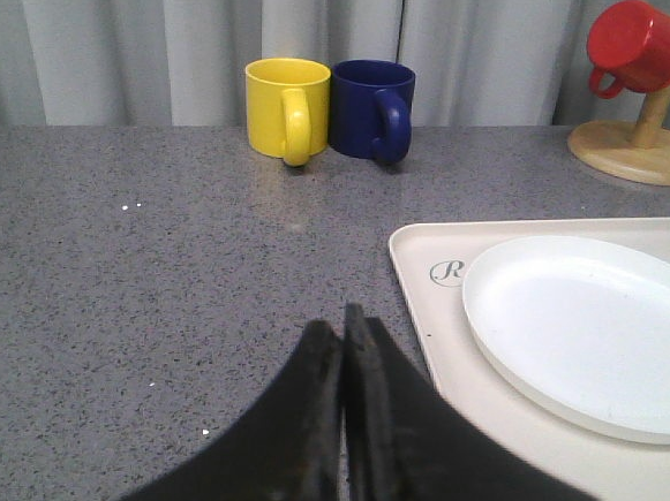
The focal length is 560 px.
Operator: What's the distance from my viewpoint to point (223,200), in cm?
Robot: 51.1 cm, roughly.
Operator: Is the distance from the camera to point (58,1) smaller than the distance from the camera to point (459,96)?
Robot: yes
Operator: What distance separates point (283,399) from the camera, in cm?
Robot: 8.7 cm or so.
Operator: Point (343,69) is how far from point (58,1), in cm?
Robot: 29.5 cm or so.
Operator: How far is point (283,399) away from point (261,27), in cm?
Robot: My estimate is 59.8 cm.
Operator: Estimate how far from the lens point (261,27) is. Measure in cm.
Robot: It's 61.6 cm away.
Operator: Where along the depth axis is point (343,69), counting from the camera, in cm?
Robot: It's 61.2 cm away.
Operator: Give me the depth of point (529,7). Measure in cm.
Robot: 60.9 cm or so.
